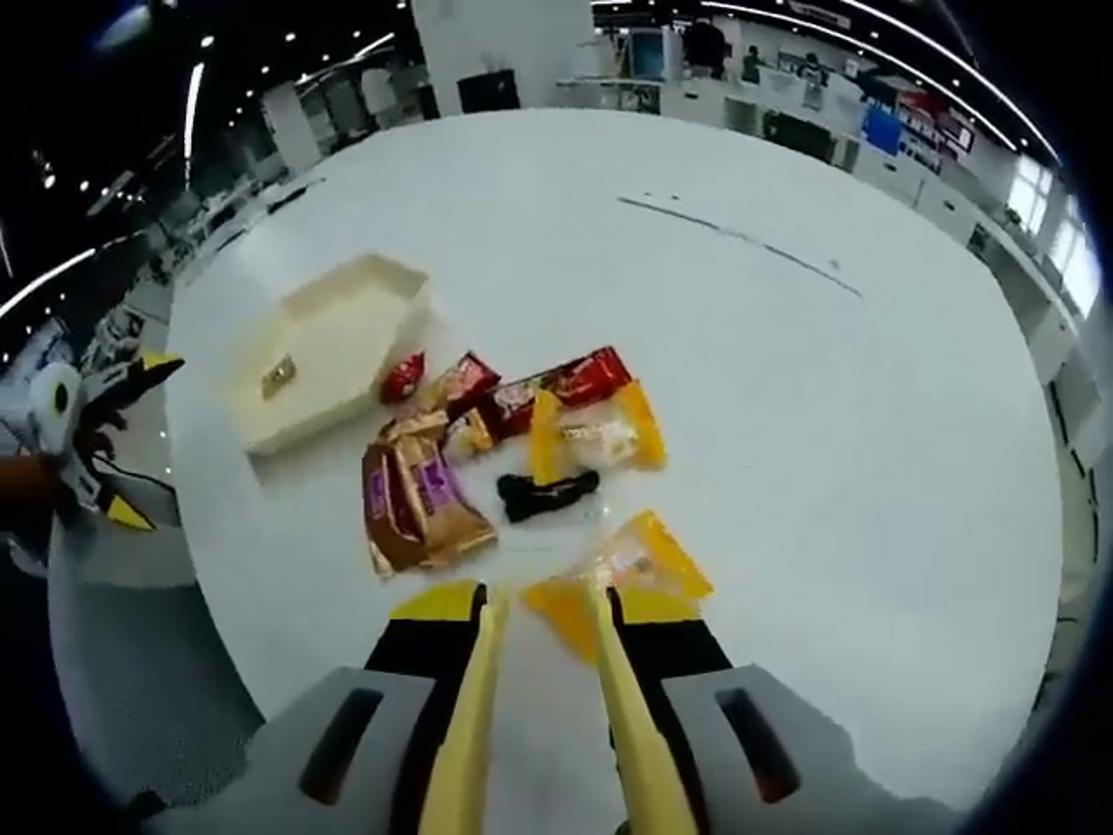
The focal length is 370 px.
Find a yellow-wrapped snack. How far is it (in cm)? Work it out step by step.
Location: (600, 435)
Edges: (531, 440), (657, 422)
Span in pixels = sqrt((657 - 531)**2 + (440 - 422)**2) = 127 px
Actual span ~ 6.8 cm
Depth = focal length * actual span / span in pixels = 370 * 6.8 / 127 = 19.8 cm
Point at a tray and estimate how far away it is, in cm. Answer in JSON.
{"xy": [345, 326], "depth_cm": 29.4}
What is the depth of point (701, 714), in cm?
4.7
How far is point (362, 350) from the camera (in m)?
0.270
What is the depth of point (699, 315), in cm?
25.0
